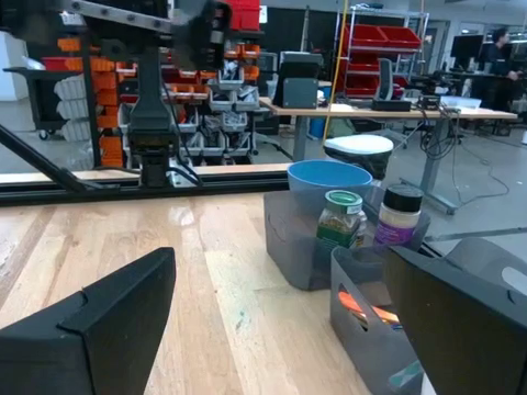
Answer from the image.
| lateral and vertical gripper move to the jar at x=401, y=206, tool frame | 18 centimetres to the right; 11 centimetres down |
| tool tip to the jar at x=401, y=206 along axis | 31 centimetres |
